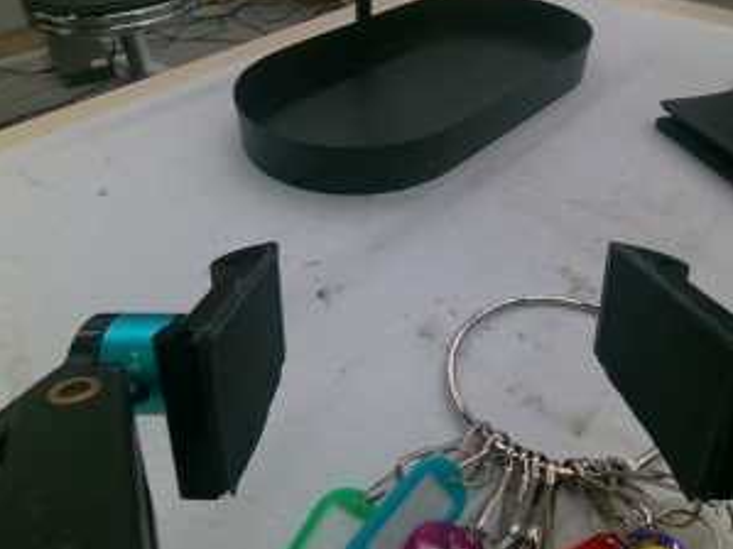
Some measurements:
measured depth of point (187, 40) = 2.232 m
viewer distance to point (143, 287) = 0.249 m
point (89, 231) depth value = 0.283 m
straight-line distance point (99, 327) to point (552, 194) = 0.257 m
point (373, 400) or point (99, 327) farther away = point (373, 400)
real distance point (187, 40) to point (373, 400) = 2.388 m
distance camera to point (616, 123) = 0.347 m
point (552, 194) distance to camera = 0.290 m
